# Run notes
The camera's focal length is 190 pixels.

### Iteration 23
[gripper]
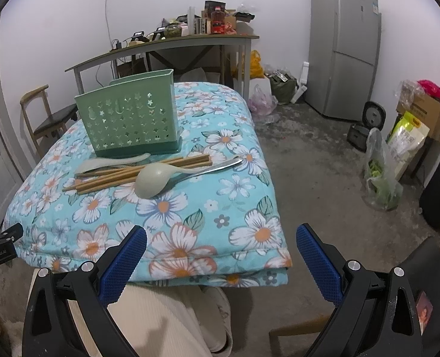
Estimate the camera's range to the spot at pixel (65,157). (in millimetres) roughly 323 mm
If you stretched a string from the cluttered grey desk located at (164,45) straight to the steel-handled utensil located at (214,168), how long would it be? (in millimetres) roughly 849 mm
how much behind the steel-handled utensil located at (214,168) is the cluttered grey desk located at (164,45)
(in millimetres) roughly 456 mm
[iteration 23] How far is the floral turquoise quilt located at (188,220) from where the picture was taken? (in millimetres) roughly 214 mm
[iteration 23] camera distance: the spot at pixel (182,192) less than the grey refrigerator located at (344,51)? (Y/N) Y

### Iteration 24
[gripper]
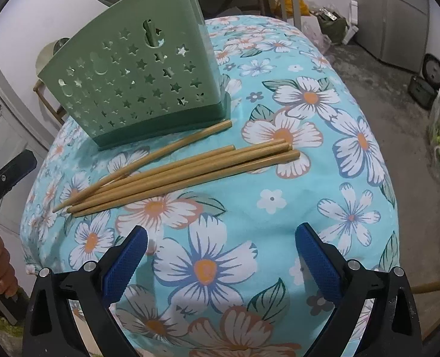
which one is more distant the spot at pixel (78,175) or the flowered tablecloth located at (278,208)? the spot at pixel (78,175)
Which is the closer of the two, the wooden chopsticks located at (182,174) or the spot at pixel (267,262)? the spot at pixel (267,262)
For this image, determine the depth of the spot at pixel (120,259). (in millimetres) roughly 73 mm
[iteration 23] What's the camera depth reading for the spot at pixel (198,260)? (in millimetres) roughly 191 mm

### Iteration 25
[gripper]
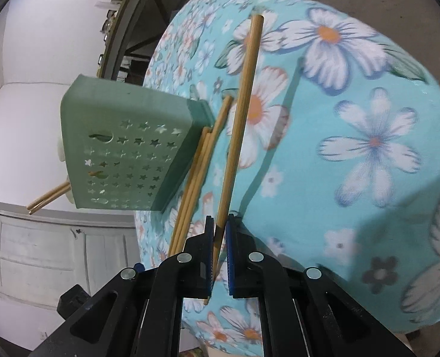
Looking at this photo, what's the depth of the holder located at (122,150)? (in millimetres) roughly 143 mm
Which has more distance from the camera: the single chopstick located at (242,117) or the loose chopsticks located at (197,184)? the loose chopsticks
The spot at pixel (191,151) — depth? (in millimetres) roughly 169 mm
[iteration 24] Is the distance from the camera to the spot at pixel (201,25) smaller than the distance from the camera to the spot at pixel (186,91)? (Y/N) Y
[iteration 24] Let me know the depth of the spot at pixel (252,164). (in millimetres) roughly 129 mm
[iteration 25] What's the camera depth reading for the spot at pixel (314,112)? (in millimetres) roughly 78 mm
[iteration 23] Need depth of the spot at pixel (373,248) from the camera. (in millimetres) roughly 601 mm
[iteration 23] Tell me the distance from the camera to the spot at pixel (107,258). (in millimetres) roughly 69 mm
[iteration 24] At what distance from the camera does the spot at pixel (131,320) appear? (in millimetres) roughly 95 mm
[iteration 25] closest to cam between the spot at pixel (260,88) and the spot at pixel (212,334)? the spot at pixel (260,88)
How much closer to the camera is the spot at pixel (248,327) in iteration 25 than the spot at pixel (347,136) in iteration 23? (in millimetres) 1188 mm
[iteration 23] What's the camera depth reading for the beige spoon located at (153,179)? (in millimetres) roughly 232 mm
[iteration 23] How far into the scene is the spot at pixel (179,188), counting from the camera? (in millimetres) roughly 248 mm
